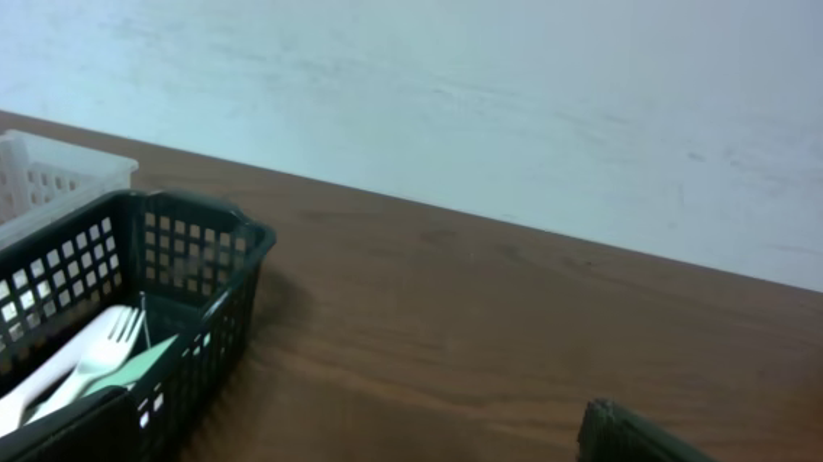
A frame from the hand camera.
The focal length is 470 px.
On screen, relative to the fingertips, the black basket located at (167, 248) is higher.
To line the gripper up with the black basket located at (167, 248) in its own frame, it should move 14 centimeters left and 7 centimeters down.
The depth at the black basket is 36 centimeters.
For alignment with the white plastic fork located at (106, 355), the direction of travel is left.
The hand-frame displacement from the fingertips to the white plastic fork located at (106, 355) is 16 centimeters left, 11 centimeters down and 17 centimeters forward.
